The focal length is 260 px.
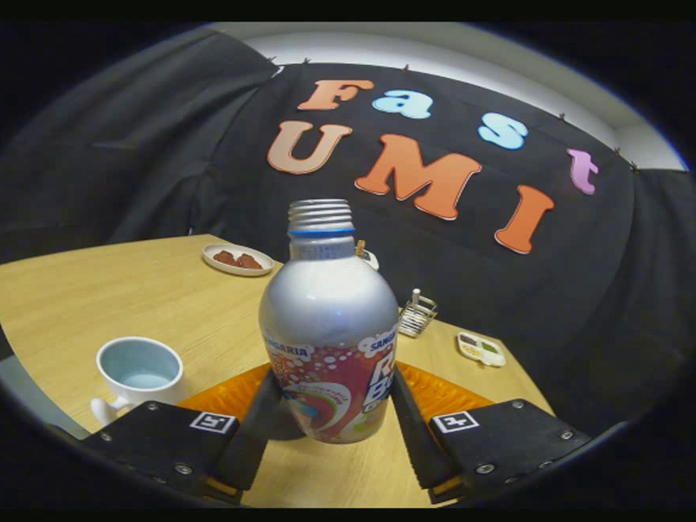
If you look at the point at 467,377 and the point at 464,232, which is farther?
the point at 464,232

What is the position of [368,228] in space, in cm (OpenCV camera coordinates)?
(7.5, -13.6, 92.7)

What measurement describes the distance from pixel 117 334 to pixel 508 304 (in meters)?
1.088

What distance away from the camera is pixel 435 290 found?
875mm

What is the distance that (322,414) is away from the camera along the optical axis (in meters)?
0.112

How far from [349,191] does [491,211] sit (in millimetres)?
534

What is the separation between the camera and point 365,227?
930 mm

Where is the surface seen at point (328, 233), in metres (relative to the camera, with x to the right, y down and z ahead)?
(-0.008, -0.013, 0.105)

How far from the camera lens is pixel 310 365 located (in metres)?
0.100

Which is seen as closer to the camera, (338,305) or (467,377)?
(338,305)

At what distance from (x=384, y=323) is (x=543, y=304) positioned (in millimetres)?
1004

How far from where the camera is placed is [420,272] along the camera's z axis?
0.886 m

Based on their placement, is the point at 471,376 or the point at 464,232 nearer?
the point at 471,376

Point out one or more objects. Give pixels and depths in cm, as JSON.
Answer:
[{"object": "bottle", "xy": [328, 329], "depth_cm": 9.5}]

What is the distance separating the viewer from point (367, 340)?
101 millimetres

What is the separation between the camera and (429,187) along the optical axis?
85.1 cm

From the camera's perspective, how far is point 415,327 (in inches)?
24.55

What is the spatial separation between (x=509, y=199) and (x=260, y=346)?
3.072 ft
